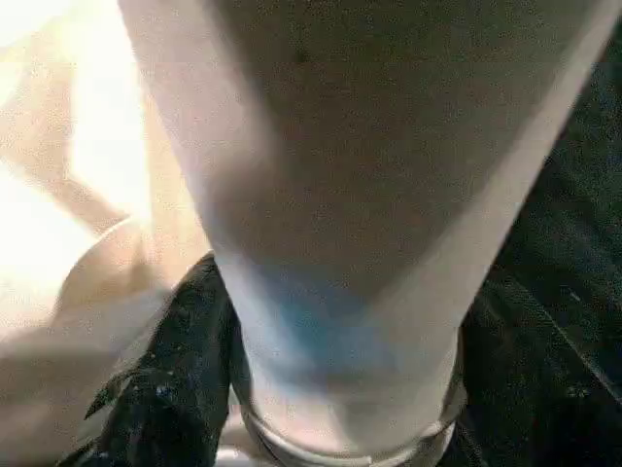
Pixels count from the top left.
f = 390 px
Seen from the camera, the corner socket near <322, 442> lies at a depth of 8.1 cm.
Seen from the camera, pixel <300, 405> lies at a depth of 7.6 cm.
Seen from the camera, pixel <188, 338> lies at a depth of 6.8 cm.
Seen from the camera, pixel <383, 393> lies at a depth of 7.2 cm.
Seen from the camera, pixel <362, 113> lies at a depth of 3.9 cm.
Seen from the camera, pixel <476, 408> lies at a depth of 7.7 cm.
